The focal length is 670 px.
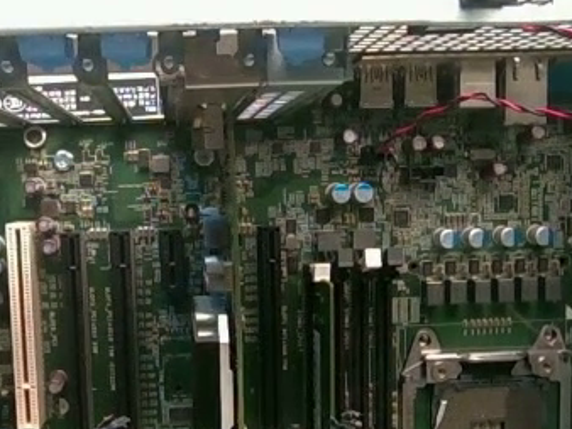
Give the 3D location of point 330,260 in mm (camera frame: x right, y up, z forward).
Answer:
(18, -20, 288)

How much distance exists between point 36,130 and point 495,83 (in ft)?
0.60

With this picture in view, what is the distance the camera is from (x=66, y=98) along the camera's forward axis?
0.21m

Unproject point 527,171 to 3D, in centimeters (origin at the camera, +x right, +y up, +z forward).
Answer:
(10.2, 1.8, 30.1)

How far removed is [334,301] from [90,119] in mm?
126

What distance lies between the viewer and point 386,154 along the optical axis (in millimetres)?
275

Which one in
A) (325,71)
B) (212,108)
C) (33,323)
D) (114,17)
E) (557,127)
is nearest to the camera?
(114,17)

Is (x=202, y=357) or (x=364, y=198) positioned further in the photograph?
(x=364, y=198)

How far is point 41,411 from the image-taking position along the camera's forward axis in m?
0.26

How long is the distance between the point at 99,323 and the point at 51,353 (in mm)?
24

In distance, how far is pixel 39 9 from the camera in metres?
0.12

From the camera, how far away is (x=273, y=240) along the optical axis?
0.903ft

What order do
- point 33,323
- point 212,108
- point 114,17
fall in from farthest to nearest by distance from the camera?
point 33,323 > point 212,108 > point 114,17

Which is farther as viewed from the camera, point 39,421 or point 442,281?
point 442,281

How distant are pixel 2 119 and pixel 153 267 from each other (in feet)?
0.28

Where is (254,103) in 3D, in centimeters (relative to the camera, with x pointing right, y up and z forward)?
(-1.1, 3.6, 21.7)

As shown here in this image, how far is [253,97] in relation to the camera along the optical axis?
19.6 centimetres

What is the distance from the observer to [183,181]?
0.912 ft

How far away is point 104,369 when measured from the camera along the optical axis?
0.28 m

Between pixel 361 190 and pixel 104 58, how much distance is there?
5.62 inches

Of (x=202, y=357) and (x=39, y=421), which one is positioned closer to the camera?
(x=202, y=357)

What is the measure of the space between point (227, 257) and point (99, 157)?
3.36 inches

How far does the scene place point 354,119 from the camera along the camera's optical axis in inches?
11.28
